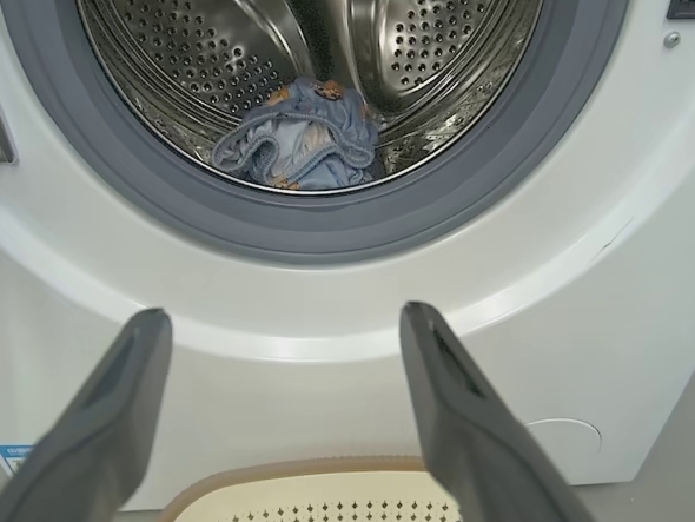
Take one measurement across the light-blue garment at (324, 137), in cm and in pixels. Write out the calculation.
Physical span ≈ 11.2 cm
Endpoints: (239, 125), (374, 144)
Span in the image = √((374 - 239)² + (144 - 125)²) = 136 px
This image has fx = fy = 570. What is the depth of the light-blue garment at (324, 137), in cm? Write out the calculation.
Depth = focal length × physical span / span in the image = 570 × 11.2 / 136 = 46.9 cm
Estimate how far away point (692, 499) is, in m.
0.508
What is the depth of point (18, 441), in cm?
45.0
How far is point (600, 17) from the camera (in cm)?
28.8
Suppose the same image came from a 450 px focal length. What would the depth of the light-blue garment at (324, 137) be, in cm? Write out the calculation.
Depth = focal length × physical span / span in the image = 450 × 11.2 / 136 = 37.1 cm
